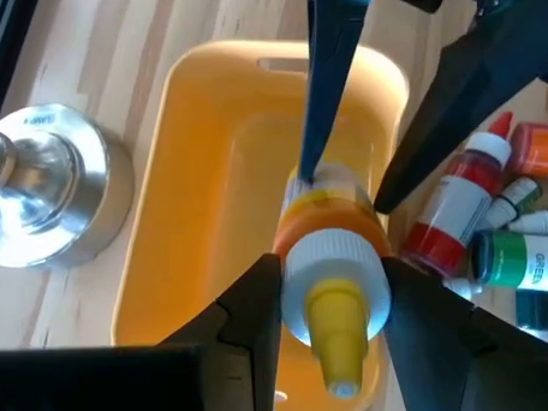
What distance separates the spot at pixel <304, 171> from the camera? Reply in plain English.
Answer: The spot at pixel <304, 171> appears at a camera distance of 5.4 in.
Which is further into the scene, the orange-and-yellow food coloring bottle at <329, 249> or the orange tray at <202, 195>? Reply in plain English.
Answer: Given the orange-and-yellow food coloring bottle at <329, 249> and the orange tray at <202, 195>, the farther one from the lens is the orange tray.
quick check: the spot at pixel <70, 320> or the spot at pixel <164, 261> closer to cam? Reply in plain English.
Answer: Comparing the spot at pixel <70, 320> with the spot at pixel <164, 261>, the nearer to the camera is the spot at pixel <164, 261>.
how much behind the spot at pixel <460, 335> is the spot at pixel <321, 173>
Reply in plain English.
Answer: The depth of the spot at pixel <321, 173> exceeds that of the spot at pixel <460, 335> by 3.0 in.
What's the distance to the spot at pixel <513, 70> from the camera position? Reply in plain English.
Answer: The spot at pixel <513, 70> has a depth from the camera of 4.5 in.
